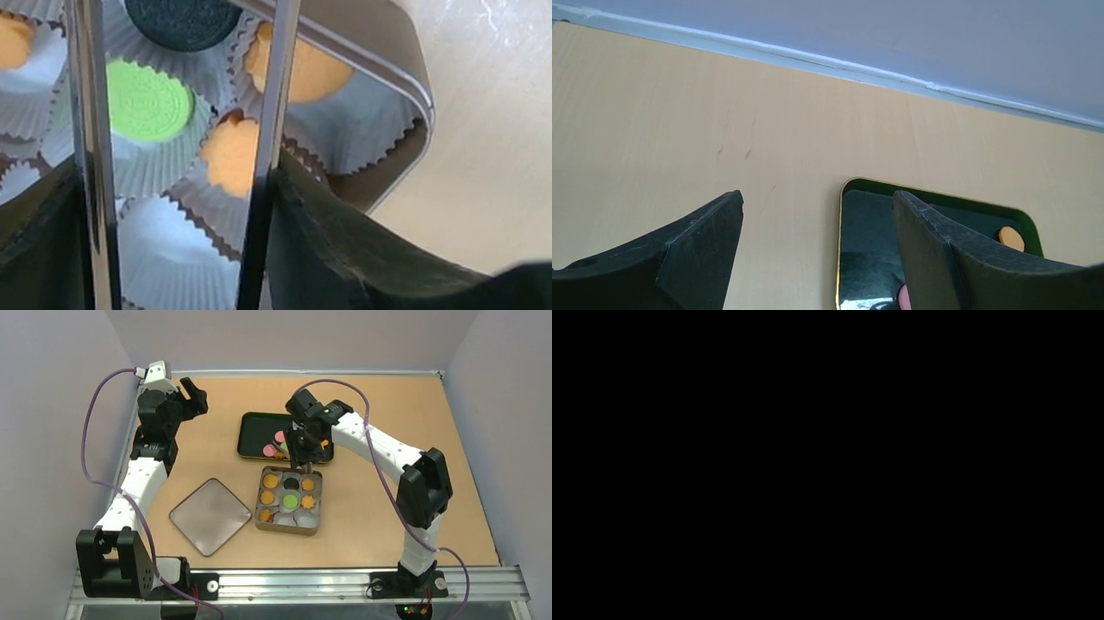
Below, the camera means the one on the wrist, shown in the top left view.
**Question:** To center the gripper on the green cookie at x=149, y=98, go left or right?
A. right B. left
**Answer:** B.

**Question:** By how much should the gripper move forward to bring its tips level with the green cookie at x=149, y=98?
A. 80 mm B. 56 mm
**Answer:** A.

